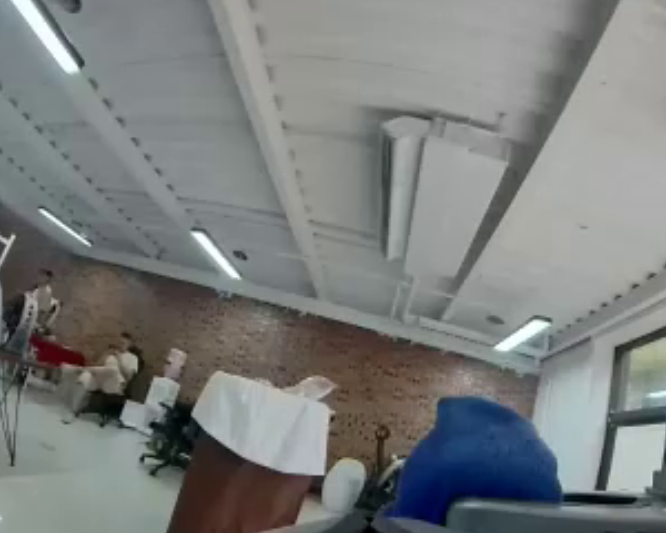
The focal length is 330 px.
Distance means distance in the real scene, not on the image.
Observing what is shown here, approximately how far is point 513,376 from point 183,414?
435.6 cm

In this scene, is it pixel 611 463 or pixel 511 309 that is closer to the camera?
pixel 611 463

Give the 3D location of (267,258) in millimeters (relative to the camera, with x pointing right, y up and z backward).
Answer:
(-897, 120, -4676)

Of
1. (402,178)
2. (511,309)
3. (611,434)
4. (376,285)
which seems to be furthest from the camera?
(376,285)

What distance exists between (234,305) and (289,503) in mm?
4456

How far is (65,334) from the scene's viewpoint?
4865mm

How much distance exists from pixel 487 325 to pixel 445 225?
7.822ft

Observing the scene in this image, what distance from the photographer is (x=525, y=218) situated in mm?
2512

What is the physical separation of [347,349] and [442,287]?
5.502 ft

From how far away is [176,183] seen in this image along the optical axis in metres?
3.749

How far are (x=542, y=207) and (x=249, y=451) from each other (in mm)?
2569

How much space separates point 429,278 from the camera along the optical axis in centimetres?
363.6

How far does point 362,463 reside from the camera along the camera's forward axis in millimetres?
3690

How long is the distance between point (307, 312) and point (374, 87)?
3465 millimetres

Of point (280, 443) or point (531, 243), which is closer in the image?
point (280, 443)

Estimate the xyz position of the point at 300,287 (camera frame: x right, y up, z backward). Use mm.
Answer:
(-488, -308, -5102)

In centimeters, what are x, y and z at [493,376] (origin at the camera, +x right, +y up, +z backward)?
(231.9, -149.9, -428.3)

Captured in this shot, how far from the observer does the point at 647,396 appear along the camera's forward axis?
7.557 ft

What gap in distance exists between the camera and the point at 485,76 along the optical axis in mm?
1726

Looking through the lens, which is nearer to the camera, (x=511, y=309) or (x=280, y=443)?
(x=280, y=443)

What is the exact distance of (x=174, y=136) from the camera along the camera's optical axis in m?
3.032

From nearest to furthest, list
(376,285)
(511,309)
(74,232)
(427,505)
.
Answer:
1. (427,505)
2. (511,309)
3. (376,285)
4. (74,232)

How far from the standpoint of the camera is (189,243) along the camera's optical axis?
4.945 meters
